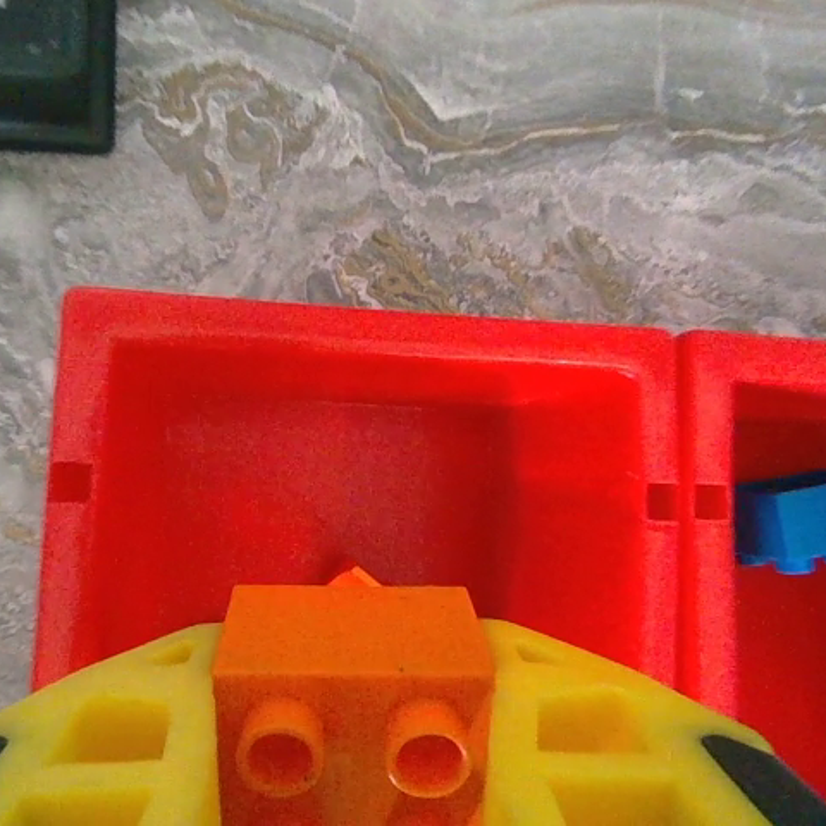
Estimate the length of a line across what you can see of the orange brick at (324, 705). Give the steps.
Actual size ≈ 2.9 cm
Edge pixels: (215, 705), (489, 705)
Size in pixels = 489 - 215 = 274 px
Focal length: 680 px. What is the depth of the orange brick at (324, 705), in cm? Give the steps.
Depth = focal length × actual size / size in pixels = 680 × 2.9 / 274 = 7.2 cm
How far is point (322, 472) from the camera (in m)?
0.197
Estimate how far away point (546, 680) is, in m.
0.072
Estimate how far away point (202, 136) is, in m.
0.205
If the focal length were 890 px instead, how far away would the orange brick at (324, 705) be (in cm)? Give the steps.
Depth = focal length × actual size / size in pixels = 890 × 2.9 / 274 = 9.4 cm
